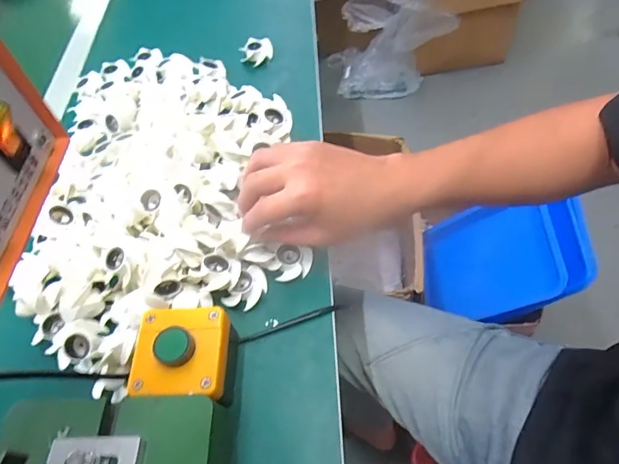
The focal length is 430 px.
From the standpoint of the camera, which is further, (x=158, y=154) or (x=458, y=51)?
(x=458, y=51)

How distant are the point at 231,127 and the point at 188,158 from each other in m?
0.06

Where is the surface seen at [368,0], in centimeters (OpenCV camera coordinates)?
(17.7, -69.9, 131.3)

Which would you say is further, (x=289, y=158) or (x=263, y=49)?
(x=263, y=49)

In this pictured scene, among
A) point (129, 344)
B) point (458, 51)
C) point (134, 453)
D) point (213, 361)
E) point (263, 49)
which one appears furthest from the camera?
point (458, 51)

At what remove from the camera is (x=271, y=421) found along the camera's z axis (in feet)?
1.12

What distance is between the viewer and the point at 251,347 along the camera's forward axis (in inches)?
14.68

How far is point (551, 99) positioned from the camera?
1.79 m

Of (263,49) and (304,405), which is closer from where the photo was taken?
(304,405)

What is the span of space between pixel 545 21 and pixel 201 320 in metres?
1.71

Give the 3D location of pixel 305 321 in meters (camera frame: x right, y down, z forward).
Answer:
(-0.003, 0.080, 0.391)

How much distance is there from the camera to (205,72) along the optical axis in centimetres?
57.5

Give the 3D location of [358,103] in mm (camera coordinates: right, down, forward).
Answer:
(186, -485, 1643)

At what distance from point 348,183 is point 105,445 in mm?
251

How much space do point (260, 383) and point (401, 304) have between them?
0.29m

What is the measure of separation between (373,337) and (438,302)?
0.30 metres

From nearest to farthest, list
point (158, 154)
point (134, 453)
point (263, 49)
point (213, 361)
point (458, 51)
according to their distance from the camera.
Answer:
1. point (134, 453)
2. point (213, 361)
3. point (158, 154)
4. point (263, 49)
5. point (458, 51)

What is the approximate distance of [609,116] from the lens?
0.35 metres

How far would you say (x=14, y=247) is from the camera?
15.5 centimetres

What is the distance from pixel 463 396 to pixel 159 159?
423mm

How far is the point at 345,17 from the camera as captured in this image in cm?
134.1

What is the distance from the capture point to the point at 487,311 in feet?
2.67

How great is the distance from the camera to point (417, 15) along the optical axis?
52.22 inches
